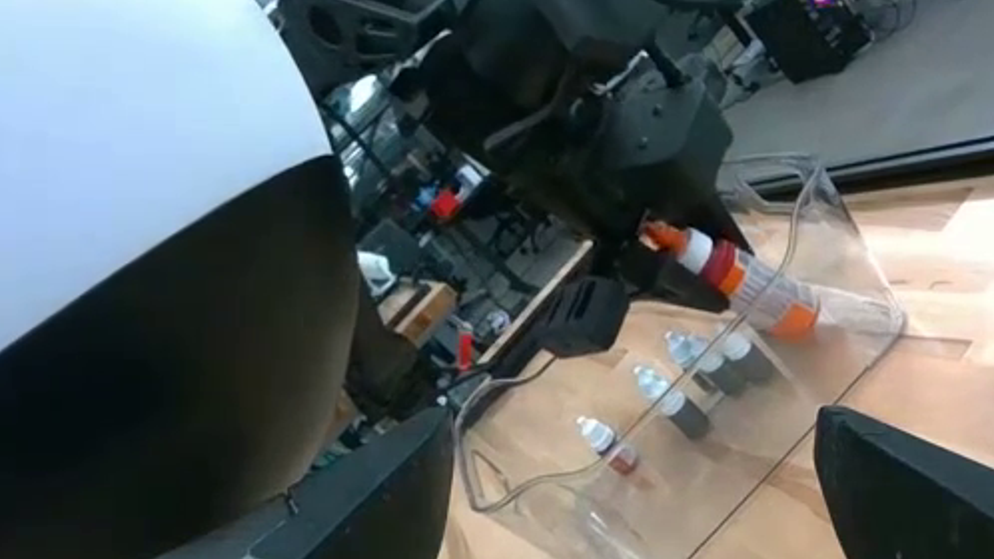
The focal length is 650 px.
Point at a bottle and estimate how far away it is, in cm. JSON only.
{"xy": [731, 268], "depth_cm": 37.5}
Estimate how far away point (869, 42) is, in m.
3.311
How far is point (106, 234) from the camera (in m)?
0.091
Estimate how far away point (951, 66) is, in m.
2.492
